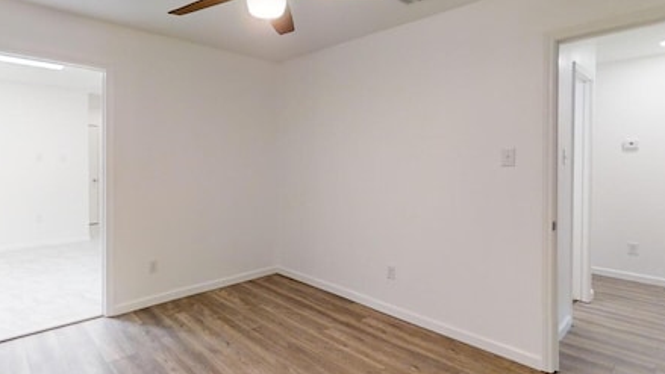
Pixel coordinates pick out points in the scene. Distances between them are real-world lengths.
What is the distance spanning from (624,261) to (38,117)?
26.5 feet

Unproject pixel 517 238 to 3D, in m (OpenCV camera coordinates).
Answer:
(1.21, 0.33, 2.76)

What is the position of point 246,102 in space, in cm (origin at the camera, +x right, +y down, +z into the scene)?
(-99, -96, 398)

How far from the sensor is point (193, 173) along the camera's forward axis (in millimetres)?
3545

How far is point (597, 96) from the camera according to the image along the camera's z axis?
4921 millimetres

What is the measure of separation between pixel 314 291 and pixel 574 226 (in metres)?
2.57

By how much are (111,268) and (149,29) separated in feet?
6.96

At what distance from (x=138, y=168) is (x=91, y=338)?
1399 mm

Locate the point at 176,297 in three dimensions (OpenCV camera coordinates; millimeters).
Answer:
(-1532, 1066, 3447)

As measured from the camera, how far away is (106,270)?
9.64 feet

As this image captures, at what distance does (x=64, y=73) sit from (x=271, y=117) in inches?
119

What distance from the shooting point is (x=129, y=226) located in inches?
121

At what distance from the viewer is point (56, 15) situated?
249 cm

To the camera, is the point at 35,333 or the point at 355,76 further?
the point at 355,76

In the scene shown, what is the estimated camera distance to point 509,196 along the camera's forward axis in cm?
278

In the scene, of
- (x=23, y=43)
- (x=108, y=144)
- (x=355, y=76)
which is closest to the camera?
(x=23, y=43)

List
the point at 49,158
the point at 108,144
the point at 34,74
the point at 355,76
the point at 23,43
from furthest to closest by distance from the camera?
the point at 49,158
the point at 34,74
the point at 355,76
the point at 108,144
the point at 23,43

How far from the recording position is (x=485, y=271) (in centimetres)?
291

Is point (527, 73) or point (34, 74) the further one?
point (34, 74)

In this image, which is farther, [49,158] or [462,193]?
[49,158]

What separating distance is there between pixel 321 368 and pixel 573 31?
2.62m

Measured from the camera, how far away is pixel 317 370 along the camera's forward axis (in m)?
2.46

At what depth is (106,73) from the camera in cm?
283
